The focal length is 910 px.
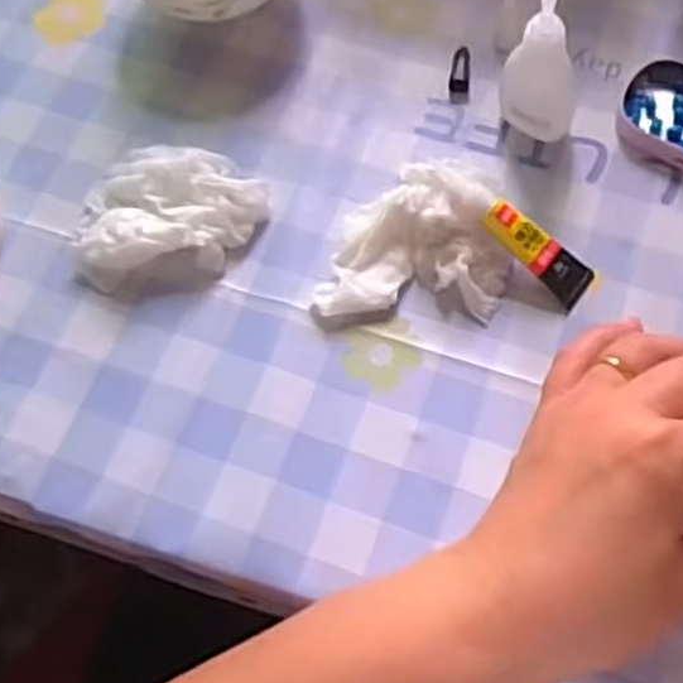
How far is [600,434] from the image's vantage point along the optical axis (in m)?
0.282

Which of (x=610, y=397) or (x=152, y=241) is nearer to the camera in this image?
(x=610, y=397)

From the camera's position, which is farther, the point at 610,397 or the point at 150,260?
the point at 150,260

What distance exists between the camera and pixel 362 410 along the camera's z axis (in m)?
0.362

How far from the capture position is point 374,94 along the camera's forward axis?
421 millimetres

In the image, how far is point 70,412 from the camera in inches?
14.80

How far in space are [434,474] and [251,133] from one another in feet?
0.586

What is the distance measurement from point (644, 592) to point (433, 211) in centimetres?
16.5

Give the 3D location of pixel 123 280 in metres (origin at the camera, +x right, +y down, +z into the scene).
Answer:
(-0.090, -0.026, 0.390)

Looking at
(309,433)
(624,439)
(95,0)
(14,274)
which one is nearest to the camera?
(624,439)

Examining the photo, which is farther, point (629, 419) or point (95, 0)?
point (95, 0)

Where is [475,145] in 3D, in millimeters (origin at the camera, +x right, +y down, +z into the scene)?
(60, -88, 402)

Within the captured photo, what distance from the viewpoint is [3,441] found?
0.372 metres

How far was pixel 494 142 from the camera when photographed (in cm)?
40.3

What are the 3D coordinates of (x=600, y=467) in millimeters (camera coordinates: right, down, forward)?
(79, 38, 277)

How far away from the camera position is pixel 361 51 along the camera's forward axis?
1.408 feet

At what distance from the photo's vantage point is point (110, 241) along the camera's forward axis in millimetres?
382

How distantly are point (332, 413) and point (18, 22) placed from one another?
0.258 metres

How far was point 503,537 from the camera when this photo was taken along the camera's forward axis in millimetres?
291

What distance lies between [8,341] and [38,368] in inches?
0.80

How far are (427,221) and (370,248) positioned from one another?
0.027 meters

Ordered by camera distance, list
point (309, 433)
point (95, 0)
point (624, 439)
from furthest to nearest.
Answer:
point (95, 0), point (309, 433), point (624, 439)

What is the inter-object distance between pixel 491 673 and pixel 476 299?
5.71 inches
